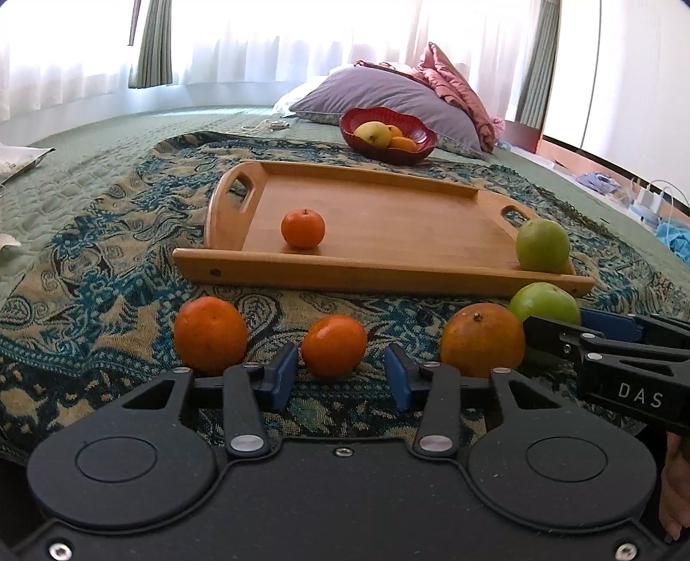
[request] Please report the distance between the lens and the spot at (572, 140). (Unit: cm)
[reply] 124.6 centimeters
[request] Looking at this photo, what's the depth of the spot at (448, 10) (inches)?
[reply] 49.9 inches
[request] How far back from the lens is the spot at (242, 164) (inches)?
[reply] 13.6 inches
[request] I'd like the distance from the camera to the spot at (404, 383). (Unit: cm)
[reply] 9.7 centimeters
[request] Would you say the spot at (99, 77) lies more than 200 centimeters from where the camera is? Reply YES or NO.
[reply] NO
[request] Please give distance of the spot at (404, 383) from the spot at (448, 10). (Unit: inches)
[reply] 77.7 inches
